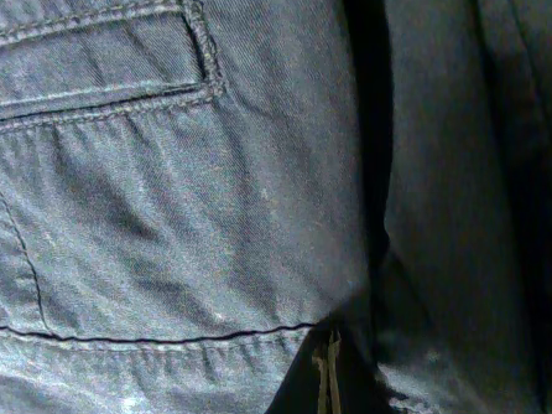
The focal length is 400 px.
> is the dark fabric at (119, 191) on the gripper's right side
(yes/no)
No.
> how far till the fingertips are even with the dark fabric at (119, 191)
3.2cm forward.
